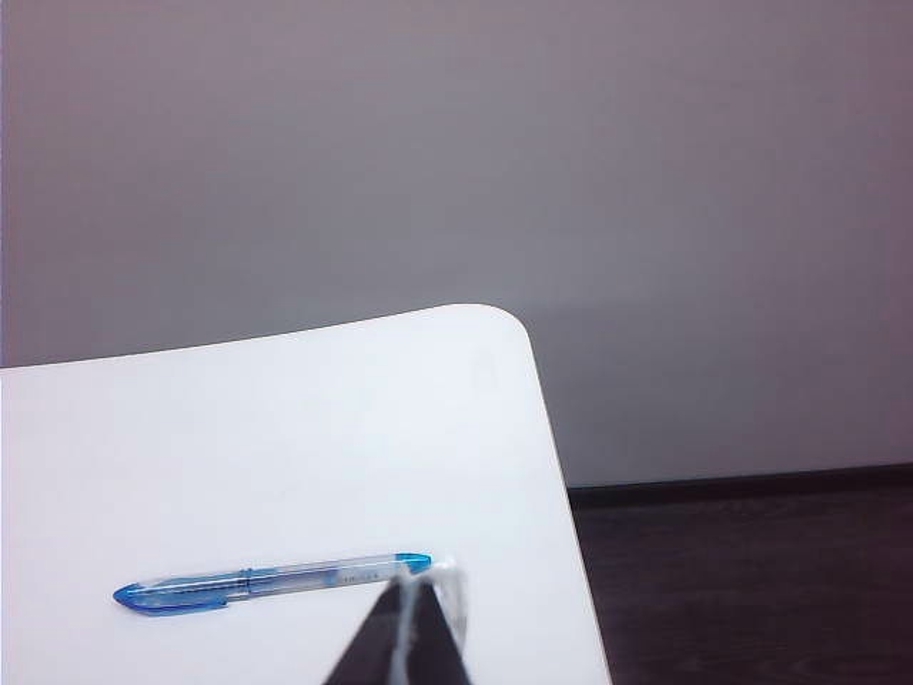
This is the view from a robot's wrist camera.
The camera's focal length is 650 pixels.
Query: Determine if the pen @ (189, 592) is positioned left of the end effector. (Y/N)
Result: Y
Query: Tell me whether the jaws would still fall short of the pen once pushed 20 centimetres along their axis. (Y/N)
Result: N
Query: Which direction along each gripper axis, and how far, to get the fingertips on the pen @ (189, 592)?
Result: 12.7 centimetres to the left, 18.6 centimetres down, 13.9 centimetres forward
